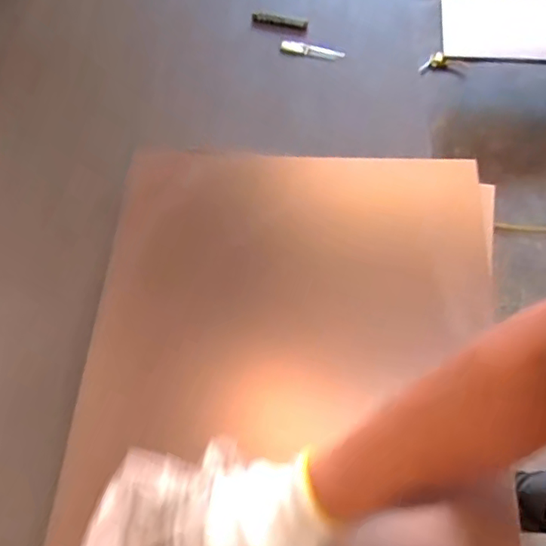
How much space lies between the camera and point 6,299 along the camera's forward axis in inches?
37.84

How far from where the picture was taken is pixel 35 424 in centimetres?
98.8

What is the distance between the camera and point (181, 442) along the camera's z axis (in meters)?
1.17

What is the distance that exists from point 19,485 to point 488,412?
853 mm

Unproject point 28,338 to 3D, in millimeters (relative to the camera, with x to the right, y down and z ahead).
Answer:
(-426, 113, 984)

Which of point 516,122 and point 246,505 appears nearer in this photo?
point 246,505

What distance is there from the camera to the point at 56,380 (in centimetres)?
100.7

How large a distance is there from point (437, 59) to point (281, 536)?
1591 mm

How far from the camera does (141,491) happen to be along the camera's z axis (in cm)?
52.6

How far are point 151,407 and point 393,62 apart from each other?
3.841 ft

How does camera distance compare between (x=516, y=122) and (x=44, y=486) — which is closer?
(x=44, y=486)

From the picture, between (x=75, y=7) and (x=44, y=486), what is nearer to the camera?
(x=44, y=486)

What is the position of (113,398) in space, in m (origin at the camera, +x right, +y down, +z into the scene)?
(-0.298, 0.235, 1.056)

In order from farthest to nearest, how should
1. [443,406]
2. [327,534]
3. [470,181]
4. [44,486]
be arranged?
[44,486]
[470,181]
[327,534]
[443,406]

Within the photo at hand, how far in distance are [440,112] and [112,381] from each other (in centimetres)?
131.3

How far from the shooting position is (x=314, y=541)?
1.536 ft

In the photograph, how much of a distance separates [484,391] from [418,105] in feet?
5.01

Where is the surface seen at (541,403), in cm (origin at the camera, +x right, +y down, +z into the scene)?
(17.6, 8.5, 37.1)

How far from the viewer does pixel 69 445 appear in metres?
1.01

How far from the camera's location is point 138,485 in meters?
0.53

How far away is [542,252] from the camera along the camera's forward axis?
146.6cm

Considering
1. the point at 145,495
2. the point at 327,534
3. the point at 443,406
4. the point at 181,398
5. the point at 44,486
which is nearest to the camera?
the point at 443,406

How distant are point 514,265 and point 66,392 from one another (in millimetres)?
1140
